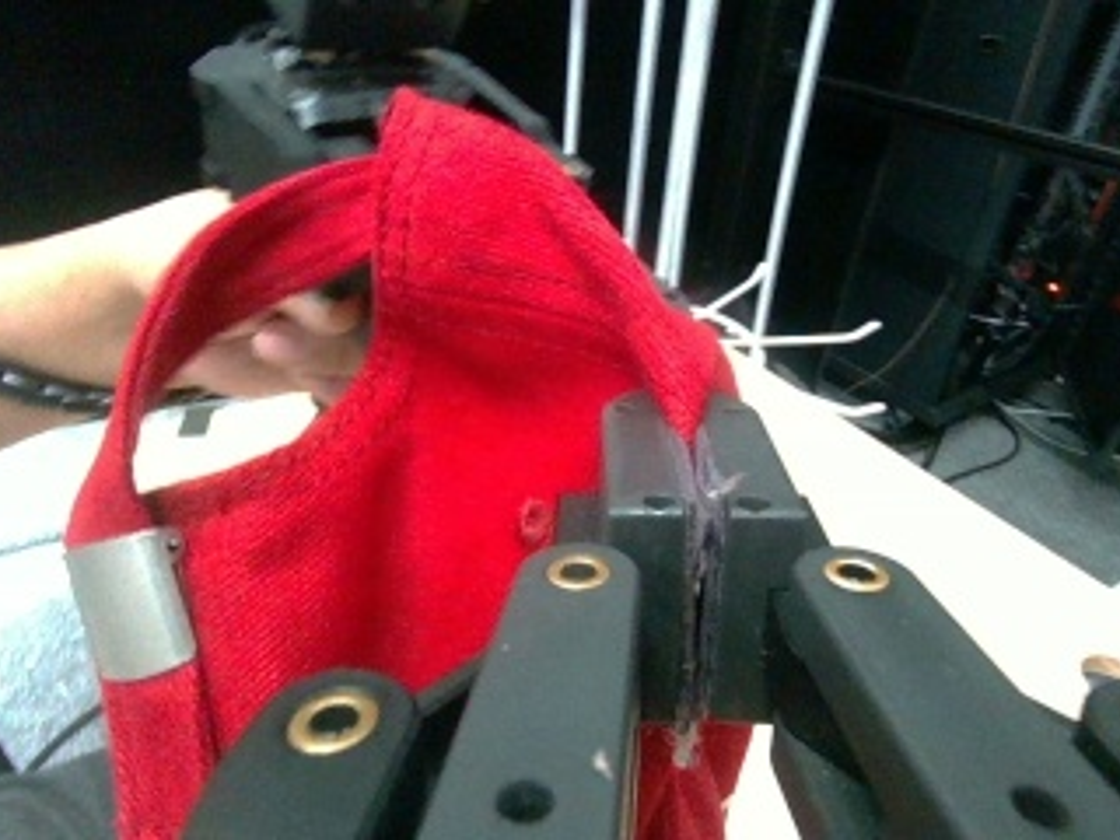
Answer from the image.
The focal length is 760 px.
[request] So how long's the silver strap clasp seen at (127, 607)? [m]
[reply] 0.020 m.
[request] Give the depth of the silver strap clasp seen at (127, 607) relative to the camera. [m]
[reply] 0.105 m.
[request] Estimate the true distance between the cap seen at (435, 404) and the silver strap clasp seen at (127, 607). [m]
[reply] 0.056 m.
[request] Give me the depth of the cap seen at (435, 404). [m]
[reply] 0.137 m.
